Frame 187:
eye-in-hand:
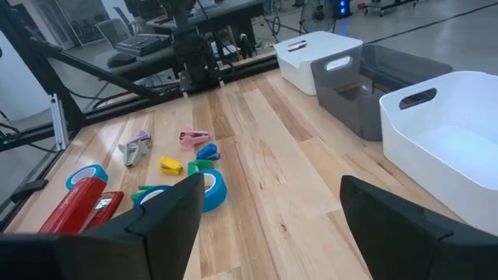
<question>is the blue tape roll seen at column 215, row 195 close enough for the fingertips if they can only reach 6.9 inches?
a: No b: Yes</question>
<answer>a: No</answer>
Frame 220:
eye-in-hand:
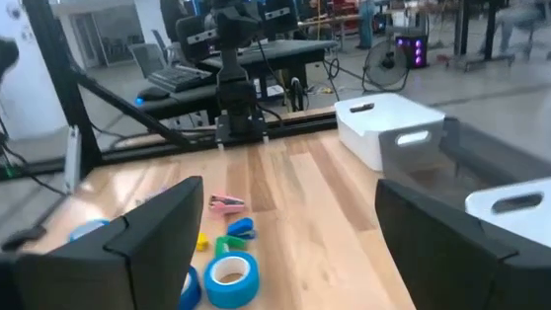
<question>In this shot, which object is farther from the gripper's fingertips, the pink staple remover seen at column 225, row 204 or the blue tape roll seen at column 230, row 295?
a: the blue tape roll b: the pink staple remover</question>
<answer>b: the pink staple remover</answer>
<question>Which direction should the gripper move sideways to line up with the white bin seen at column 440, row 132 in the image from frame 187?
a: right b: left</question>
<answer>a: right</answer>
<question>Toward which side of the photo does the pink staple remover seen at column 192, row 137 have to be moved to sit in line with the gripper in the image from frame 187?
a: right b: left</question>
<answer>a: right</answer>
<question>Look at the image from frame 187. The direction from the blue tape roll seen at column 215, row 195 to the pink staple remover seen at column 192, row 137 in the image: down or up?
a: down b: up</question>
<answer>b: up</answer>
